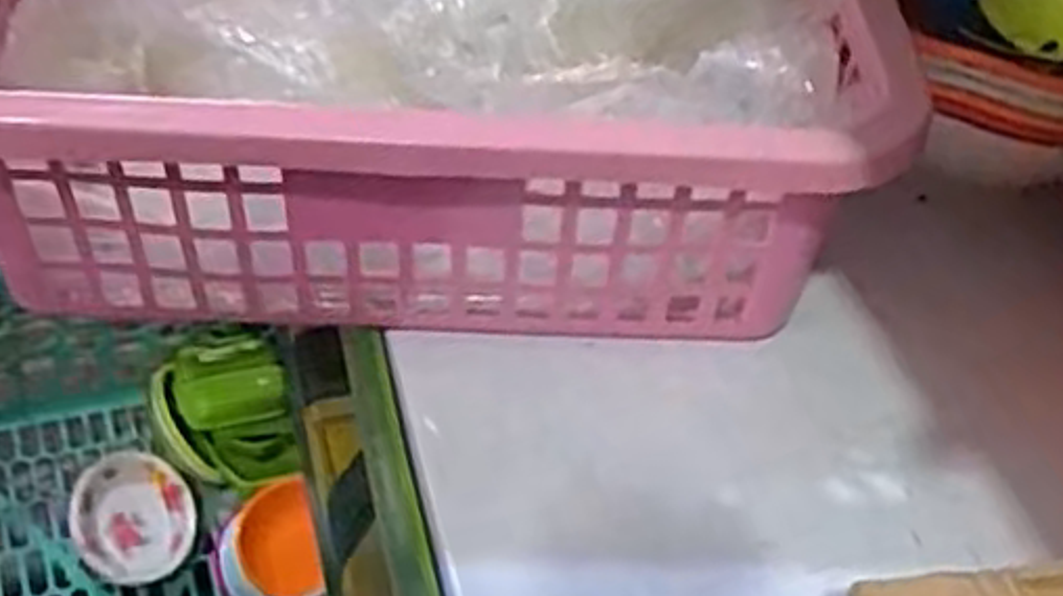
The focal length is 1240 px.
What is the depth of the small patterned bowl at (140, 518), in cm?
85.7
